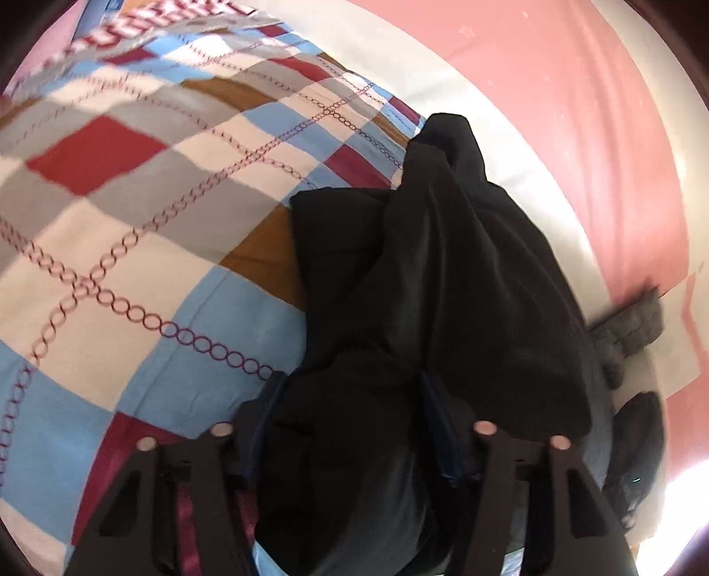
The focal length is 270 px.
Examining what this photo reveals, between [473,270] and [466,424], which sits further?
[473,270]

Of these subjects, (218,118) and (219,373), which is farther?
(218,118)

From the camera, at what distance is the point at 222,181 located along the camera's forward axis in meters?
0.123

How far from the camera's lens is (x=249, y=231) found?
123 millimetres

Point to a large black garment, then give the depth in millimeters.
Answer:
(426, 284), 120 millimeters

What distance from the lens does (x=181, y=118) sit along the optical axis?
0.387 ft

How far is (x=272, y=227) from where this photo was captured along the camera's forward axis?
0.133 m

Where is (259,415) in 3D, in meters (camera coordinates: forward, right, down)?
(0.079, -0.029, 0.035)

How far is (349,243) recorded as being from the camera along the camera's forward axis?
0.425 feet

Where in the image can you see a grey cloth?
(633, 324)

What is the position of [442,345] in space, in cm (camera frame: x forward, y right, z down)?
(11.8, 4.2, 1.9)

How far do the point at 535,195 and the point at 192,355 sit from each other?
0.730 metres

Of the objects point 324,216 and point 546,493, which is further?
point 324,216

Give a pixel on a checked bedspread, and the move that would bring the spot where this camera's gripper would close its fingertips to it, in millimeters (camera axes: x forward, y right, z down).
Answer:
[133,213], offset (-46, -92, -74)

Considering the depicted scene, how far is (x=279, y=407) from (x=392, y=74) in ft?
1.942

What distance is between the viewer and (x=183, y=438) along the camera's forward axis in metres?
0.069

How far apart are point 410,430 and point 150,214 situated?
0.138 meters

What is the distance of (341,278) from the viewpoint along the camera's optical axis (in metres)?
0.122

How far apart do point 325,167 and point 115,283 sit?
167mm

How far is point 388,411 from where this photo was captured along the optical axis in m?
0.090
